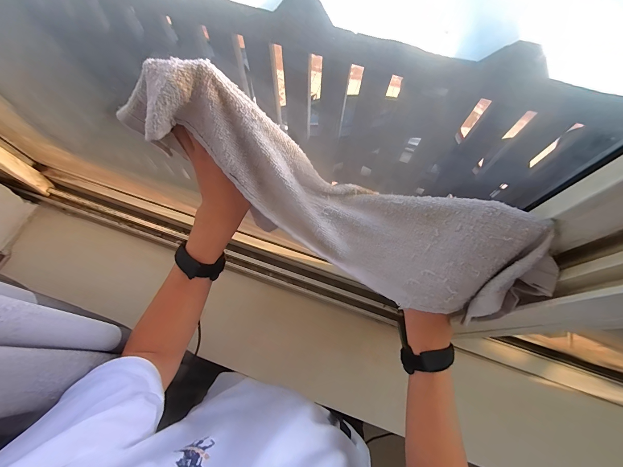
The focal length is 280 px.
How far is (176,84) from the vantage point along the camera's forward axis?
265 mm

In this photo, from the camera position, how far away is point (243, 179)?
0.313 m

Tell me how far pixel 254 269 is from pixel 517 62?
2.014 feet

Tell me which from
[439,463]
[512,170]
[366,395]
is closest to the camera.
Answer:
[512,170]

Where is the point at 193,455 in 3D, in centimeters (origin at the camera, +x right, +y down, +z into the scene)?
(-10.9, 20.5, 25.8)

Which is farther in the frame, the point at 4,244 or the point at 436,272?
the point at 4,244

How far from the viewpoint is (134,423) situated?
0.268 metres

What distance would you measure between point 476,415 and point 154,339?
761mm

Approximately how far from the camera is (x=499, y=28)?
0.284m

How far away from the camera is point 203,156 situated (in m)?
0.325

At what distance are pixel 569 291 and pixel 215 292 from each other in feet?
2.134

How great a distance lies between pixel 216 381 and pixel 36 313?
43.2 centimetres

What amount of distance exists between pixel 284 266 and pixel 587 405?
1179 mm

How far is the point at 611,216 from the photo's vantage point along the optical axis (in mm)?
236

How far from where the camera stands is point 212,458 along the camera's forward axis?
0.264 m

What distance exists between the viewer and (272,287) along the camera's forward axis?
28.81 inches

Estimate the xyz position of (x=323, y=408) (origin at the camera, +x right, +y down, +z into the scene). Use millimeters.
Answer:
(27, 377, 602)

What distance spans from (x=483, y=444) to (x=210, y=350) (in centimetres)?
68.9

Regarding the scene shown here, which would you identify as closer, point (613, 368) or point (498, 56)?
point (498, 56)

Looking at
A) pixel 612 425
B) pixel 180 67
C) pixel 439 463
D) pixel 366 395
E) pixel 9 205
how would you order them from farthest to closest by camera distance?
pixel 612 425 → pixel 9 205 → pixel 366 395 → pixel 439 463 → pixel 180 67

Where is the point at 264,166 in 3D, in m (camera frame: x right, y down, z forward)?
(-0.053, -0.074, 0.315)

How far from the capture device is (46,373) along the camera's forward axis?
0.294 metres

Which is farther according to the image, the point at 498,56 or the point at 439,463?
the point at 439,463
